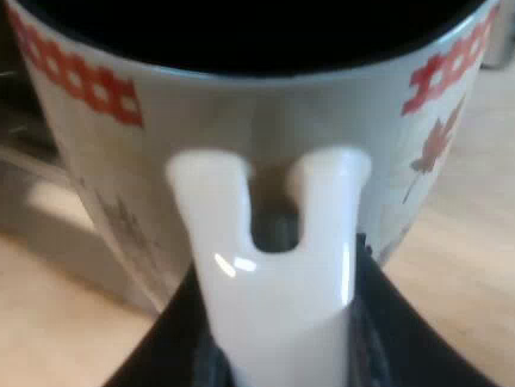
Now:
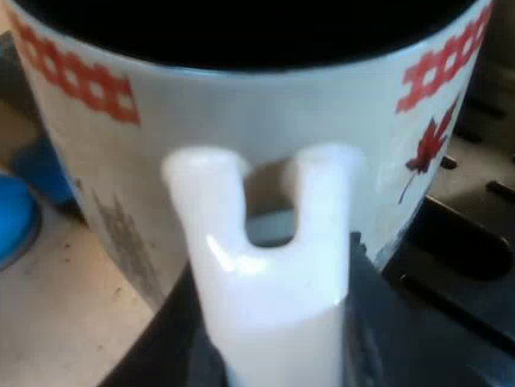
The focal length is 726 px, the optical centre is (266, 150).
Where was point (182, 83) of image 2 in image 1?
moved
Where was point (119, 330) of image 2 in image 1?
out of view
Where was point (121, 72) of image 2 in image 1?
moved
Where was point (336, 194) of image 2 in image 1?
moved
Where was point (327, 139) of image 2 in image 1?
moved
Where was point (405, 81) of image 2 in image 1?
moved
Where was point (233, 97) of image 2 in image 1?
moved
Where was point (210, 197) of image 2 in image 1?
moved
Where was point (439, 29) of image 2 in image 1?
on the gripper
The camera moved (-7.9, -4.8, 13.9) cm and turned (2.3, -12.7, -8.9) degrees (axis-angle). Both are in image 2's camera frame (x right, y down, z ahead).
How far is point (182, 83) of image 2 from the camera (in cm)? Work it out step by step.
In image 1: it moved, so can't triangulate
Estimated depth ≈ 8.8 cm
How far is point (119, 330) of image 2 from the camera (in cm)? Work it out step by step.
In image 1: out of view, so can't triangulate
Estimated depth ≈ 28.5 cm
